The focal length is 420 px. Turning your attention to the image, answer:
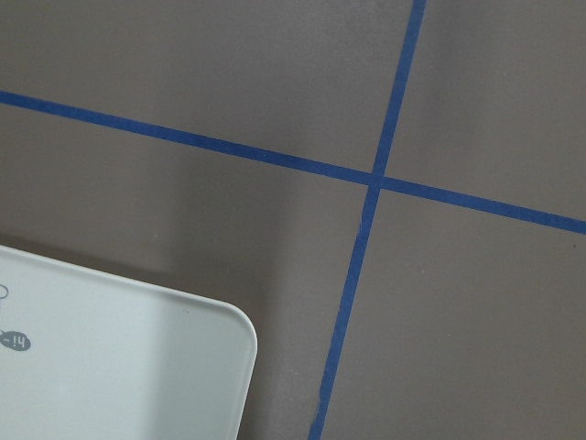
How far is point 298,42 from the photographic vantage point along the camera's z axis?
34.1cm

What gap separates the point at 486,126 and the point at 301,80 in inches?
5.98

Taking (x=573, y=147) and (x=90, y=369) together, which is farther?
(x=90, y=369)

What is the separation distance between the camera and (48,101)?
35.3cm

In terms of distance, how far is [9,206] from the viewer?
0.358m

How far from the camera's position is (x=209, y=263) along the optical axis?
1.152 ft

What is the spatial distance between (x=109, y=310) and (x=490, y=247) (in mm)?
317

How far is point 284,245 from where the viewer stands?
1.140 feet

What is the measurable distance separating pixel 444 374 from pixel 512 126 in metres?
0.207

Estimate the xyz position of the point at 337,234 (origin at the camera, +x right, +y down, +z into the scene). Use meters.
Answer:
(0.036, 0.013, 0.345)

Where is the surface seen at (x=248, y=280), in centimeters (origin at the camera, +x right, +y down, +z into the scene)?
(-3.7, 5.2, 35.0)

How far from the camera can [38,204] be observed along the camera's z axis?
0.356 meters

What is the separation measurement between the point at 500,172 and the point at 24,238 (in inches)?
15.66

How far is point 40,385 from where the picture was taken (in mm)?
359

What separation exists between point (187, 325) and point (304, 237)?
122 mm

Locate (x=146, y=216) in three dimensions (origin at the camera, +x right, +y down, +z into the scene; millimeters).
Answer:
(-123, -1, 352)

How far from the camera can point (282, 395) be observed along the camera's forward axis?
352 millimetres

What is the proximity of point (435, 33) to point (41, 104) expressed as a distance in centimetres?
32.8

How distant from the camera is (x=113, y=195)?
0.353 m
